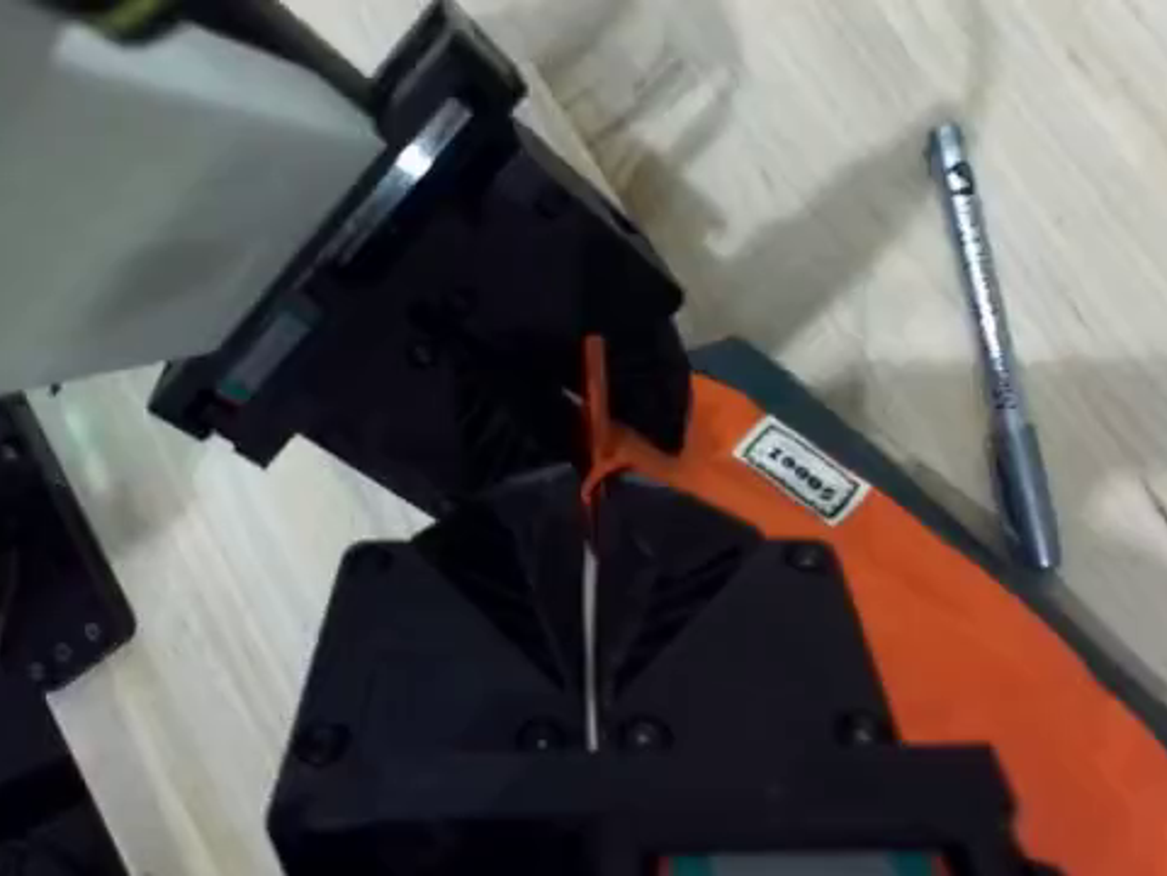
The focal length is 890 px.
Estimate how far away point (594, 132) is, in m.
0.325
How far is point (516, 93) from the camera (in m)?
0.169
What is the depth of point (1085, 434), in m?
0.277
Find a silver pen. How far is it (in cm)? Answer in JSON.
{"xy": [1022, 490], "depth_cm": 27.5}
